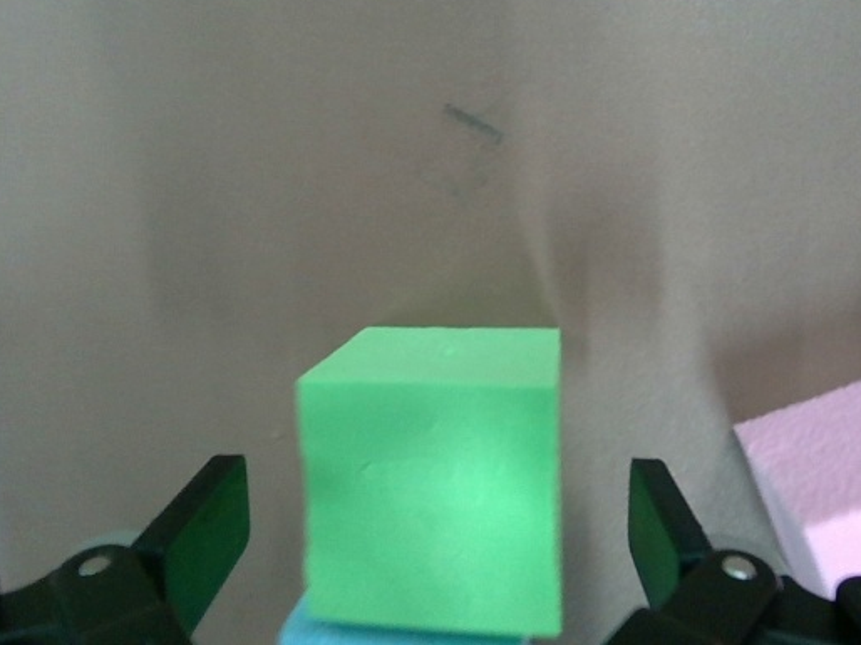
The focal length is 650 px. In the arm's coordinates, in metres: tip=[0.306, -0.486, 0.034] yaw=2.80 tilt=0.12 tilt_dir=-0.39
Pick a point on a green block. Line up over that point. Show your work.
Green block: at (433, 478)
Going straight down, the gripper lands at: (438, 495)
Offset right in the picture ≈ 0.002 m
Offset up in the picture ≈ 0.011 m
Picture right, in the arm's axes = (cos(yaw), sin(yaw)) = (cos(2.80), sin(2.80)) = (-0.942, 0.335)
Picture up, in the arm's axes = (-sin(yaw), cos(yaw)) = (-0.335, -0.942)
Move = offset right * picture right + offset up * picture up = 0.002 * (-0.942, 0.335) + 0.011 * (-0.335, -0.942) = (-0.006, -0.010) m
New position = tip + move = (0.306, -0.486) + (-0.006, -0.010) = (0.300, -0.496) m
Distance to move = sqrt((-0.006)^2 + (-0.010)^2) = 0.012 m
Lined up already (within 0.02 m)? 0.012 < 0.02, so yes
